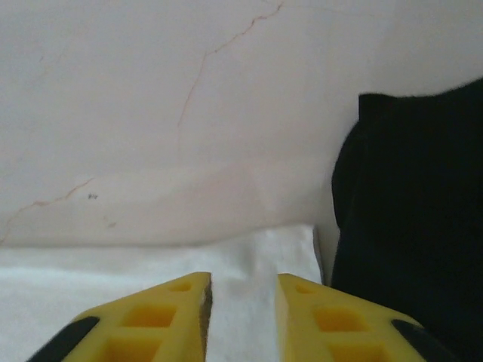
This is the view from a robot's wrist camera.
Where does the white cloth at (47, 284) sit, left or right, with respect to the gripper?

Left.

To grab the black garment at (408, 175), do I steer left or right?

Right.

What's the remaining forward stroke to the white cloth at (47, 284) (cm)? Don't use digits.

Seven centimetres.

Quick check: fingertips to the black garment, along the approach axis, how far (cm)? Don't use digits.

Four centimetres.

How much up-down offset separates the black garment from the TCP's approach line in the tool frame (cm)? Don't use digits.

Up by two centimetres.

